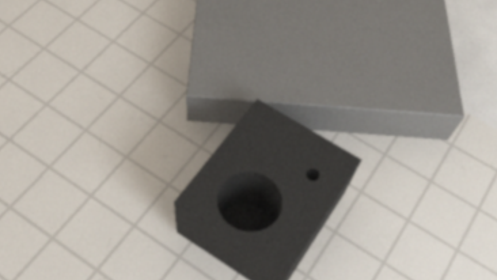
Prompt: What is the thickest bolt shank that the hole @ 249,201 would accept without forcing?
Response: 35 mm

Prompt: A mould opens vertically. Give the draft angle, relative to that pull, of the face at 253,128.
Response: 90 degrees

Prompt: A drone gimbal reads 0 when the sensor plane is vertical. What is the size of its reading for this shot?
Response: 59 degrees

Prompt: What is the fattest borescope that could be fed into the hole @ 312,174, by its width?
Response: 8 mm

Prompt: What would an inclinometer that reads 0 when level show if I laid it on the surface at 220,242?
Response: 90 degrees

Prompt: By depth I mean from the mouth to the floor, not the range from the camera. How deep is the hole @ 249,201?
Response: 42 mm

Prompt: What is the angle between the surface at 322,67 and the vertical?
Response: 90 degrees

